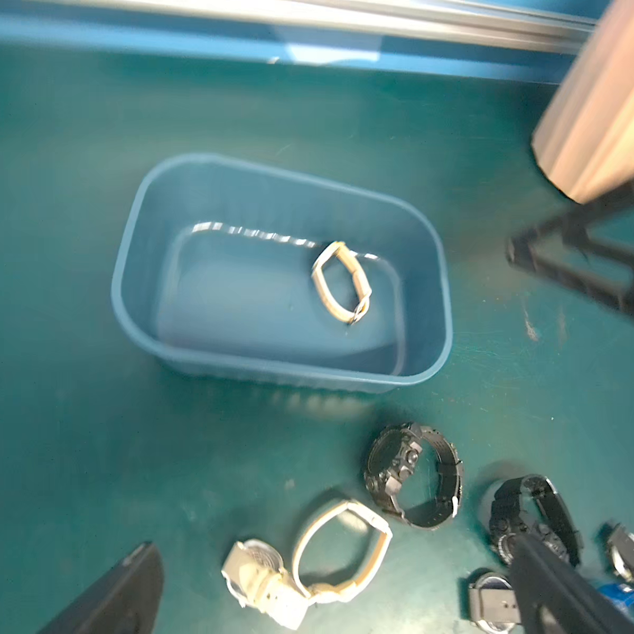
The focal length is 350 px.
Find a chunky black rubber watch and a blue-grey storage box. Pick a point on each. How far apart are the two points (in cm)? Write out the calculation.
Chunky black rubber watch: pixel (397, 450), depth ~ 25.7 cm
Blue-grey storage box: pixel (231, 227), depth ~ 32.0 cm
Gap across the image ~ 21.9 cm
Depth gap = 32.0 - 25.7 = 6.3 cm
Total distance = sqrt(gap across the image**2 + depth gap**2) = sqrt(21.9**2 + 6.3**2) = 22.8 cm
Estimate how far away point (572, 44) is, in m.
0.472
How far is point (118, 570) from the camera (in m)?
0.078
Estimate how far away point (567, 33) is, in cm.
46.0
